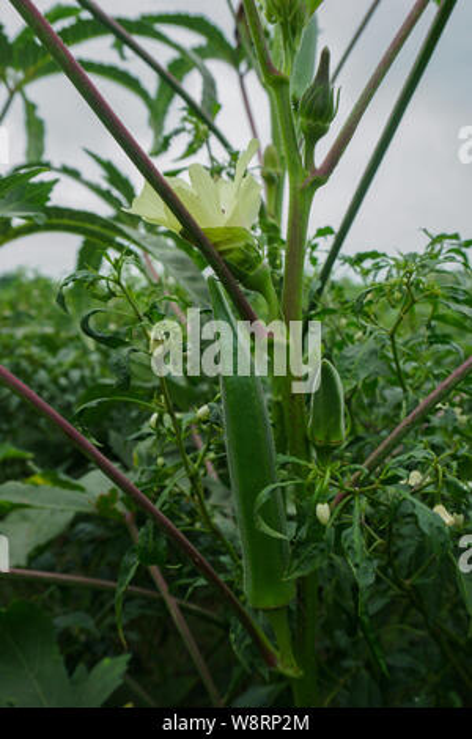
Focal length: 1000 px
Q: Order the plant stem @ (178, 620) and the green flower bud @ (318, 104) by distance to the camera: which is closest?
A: green flower bud
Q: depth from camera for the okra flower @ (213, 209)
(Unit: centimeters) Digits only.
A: 47
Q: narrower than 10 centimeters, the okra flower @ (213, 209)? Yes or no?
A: yes
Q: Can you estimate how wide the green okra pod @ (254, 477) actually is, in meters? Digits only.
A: 0.02
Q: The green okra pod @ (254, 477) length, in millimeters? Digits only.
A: 157
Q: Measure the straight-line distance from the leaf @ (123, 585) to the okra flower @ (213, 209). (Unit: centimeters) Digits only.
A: 19
